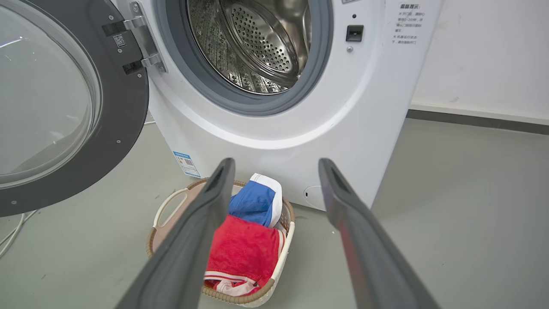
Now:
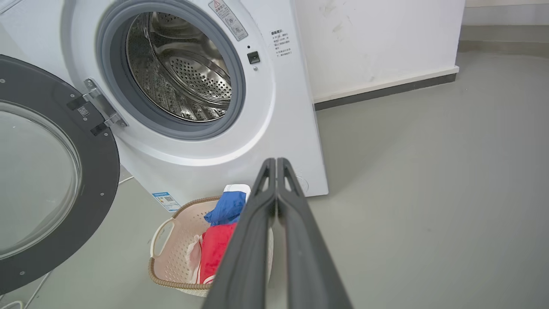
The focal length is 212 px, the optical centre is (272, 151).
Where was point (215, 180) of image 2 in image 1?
[245, 164]
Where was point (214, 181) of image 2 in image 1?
[243, 164]
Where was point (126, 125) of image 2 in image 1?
[165, 71]
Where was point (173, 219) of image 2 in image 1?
[187, 190]
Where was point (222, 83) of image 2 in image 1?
[281, 51]
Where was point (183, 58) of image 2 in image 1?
[247, 9]
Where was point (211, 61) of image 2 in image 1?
[278, 21]
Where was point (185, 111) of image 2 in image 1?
[232, 72]
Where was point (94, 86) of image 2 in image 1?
[140, 13]
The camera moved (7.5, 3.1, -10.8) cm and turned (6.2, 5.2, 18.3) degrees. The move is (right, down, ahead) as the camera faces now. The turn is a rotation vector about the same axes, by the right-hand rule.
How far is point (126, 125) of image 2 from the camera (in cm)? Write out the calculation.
Match in image 1: (165, 71)
Lens distortion: small
With the camera's turn undone = (165, 71) rotated by (-6.2, -5.2, -18.3) degrees = (126, 133)
Disparity in y = 133 − 125 = 8 px, too small to triangulate
Depth ≈ 58.1 cm
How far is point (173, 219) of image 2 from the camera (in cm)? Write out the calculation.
Match in image 1: (187, 190)
Lens distortion: small
With the camera's turn undone = (187, 190) rotated by (-6.2, -5.2, -18.3) degrees = (183, 246)
Disparity in y = 246 − 219 = 27 px
Pixels from centre = 246 − 151 = 95 px
Depth = (focal length × move down − pixels from centre × move ahead) / disparity = (212 × 3.1 − 95 × (-10.8)) / 27 = (657.2 − (-1026)) / 27 = 1683.2 / 27 = 62.3 cm
